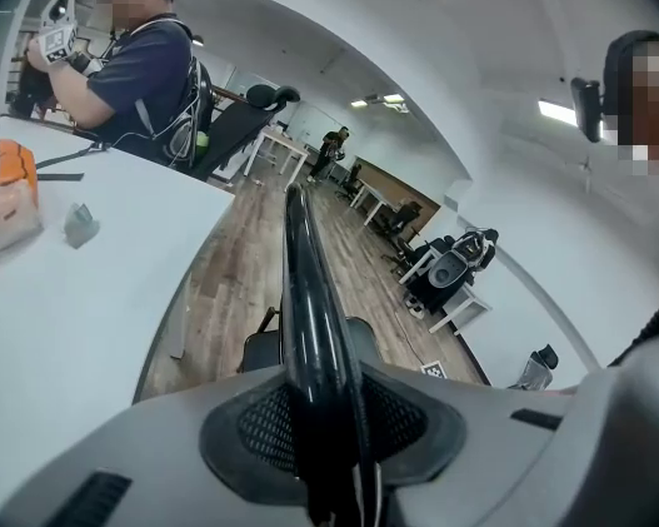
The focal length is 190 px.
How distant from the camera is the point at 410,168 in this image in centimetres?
432.6

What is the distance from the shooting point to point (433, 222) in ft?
11.502

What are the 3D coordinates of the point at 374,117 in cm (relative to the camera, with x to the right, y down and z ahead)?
(140.5, -455.7, 495.0)

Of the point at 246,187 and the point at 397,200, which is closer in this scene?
the point at 246,187

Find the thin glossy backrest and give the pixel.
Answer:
(304, 282)

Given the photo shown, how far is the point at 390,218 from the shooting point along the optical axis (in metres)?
4.262

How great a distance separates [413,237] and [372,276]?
6.099ft

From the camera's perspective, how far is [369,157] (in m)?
5.283

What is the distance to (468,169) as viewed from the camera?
2.632m

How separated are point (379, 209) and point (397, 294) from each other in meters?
2.922

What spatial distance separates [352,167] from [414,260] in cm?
407.3

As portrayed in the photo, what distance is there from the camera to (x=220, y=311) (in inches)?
37.16

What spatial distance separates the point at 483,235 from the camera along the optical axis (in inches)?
70.75

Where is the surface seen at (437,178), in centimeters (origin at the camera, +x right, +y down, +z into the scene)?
(236.8, -188.8, 364.9)

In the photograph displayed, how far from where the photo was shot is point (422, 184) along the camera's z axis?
3976 mm

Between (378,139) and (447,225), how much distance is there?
370.1 centimetres

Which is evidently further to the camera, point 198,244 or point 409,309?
point 409,309

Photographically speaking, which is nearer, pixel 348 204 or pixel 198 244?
pixel 198 244
